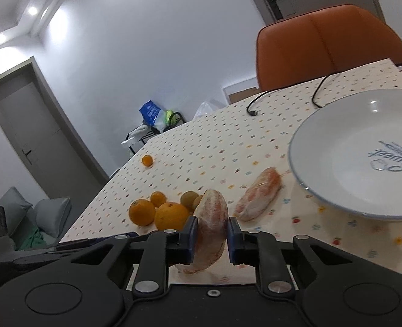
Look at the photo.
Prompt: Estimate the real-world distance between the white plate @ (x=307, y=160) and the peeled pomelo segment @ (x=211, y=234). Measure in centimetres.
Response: 12.9

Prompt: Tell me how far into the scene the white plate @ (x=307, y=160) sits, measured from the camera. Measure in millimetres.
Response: 197

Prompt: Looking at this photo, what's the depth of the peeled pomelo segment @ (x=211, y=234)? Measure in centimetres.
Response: 12.0

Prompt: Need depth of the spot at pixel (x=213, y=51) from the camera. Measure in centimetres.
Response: 155.4

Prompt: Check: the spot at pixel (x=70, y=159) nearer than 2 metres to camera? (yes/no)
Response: no

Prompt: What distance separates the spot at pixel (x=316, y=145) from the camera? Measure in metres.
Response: 0.215

